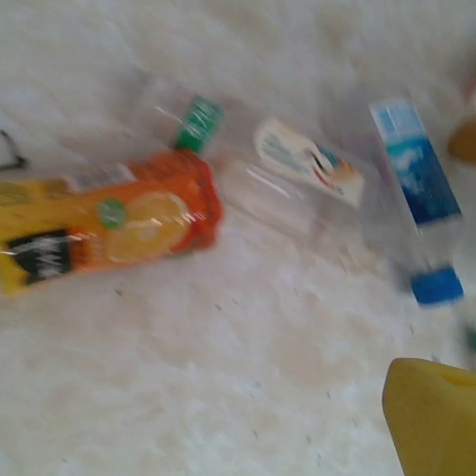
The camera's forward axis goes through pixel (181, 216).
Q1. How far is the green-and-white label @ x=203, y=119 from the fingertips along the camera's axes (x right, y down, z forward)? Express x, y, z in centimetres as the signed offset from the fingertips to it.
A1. [1.3, -9.4, 17.9]

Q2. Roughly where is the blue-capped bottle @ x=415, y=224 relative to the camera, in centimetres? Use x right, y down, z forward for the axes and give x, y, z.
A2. [15.6, 0.5, 29.2]

